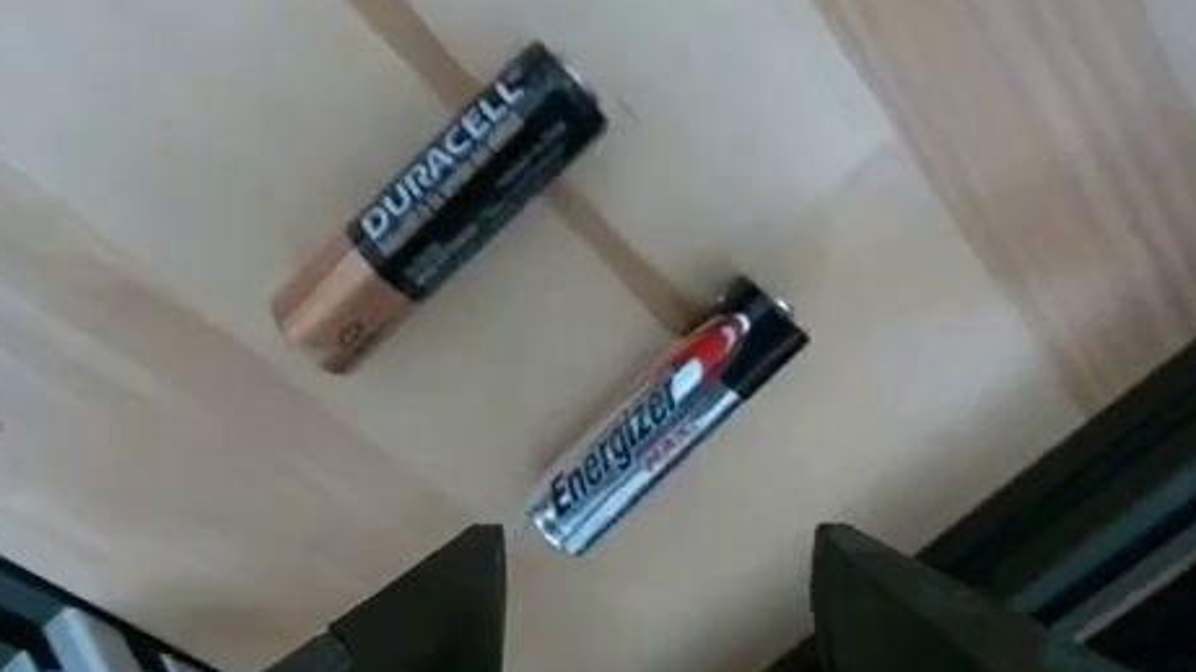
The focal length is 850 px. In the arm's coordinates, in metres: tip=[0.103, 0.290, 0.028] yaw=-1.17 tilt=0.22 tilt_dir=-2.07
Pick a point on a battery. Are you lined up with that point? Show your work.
Battery: pixel (725, 361)
Going straight down, the gripper lands at: (628, 474)
Error right in the picture: about 0.014 m
Error up in the picture: about 0.017 m
Picture right, in the arm's axes = (cos(yaw), sin(yaw)) = (cos(-1.17), sin(-1.17)) = (0.390, -0.921)
Picture up, in the arm's axes = (-sin(yaw), cos(yaw)) = (0.921, 0.390)
Move = error right * picture right + error up * picture up = 0.014 * (0.390, -0.921) + 0.017 * (0.921, 0.390) = (0.021, -0.006) m
Target = tip + move = (0.103, 0.290) + (0.021, -0.006) = (0.124, 0.284) m
Length of the move = sqrt(0.021^2 + (-0.006)^2) = 0.022 m
Lined up (within 0.02 m)? 0.022 >= 0.02, so no
